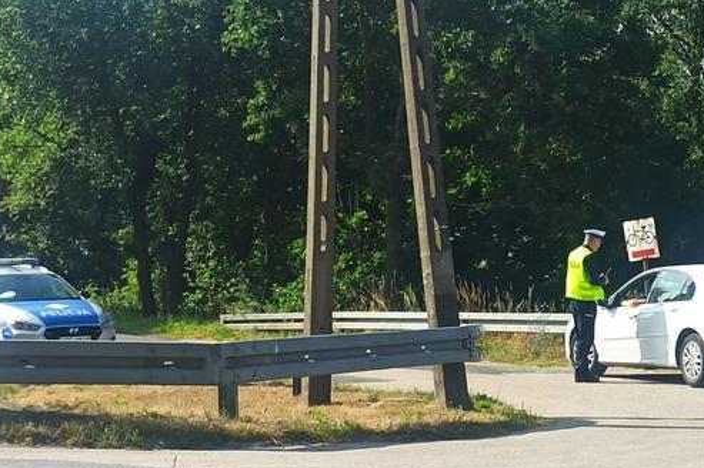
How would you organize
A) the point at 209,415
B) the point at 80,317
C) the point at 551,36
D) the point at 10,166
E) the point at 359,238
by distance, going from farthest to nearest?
the point at 10,166 → the point at 359,238 → the point at 551,36 → the point at 80,317 → the point at 209,415

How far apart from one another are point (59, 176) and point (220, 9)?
8.67 m

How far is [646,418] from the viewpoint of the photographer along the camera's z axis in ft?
43.6

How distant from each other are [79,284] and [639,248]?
113ft

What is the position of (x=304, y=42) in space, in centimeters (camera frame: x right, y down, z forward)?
(-123, -504, 3422)

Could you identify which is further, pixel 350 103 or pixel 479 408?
pixel 350 103

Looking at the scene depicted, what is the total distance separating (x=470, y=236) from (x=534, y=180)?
13.0 feet

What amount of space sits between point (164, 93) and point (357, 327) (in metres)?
16.3

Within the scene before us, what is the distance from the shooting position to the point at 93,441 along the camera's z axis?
11.7 meters

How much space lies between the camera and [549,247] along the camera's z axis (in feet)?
117

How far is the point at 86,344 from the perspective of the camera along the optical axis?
510 inches

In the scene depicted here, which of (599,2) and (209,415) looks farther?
(599,2)

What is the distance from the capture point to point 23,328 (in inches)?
759

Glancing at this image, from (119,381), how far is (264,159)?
28738 mm

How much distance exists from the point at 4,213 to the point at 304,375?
43545 mm

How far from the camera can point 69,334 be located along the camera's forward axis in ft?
64.4

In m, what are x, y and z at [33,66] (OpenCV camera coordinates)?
(-9.56, -5.04, 39.46)

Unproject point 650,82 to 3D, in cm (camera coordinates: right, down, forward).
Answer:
(816, -416, 3538)

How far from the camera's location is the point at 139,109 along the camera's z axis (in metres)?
40.2

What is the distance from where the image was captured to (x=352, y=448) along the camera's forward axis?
11.6 metres

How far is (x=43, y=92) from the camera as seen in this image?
40.2m

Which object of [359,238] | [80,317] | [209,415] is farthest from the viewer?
[359,238]

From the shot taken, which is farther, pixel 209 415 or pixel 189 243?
pixel 189 243
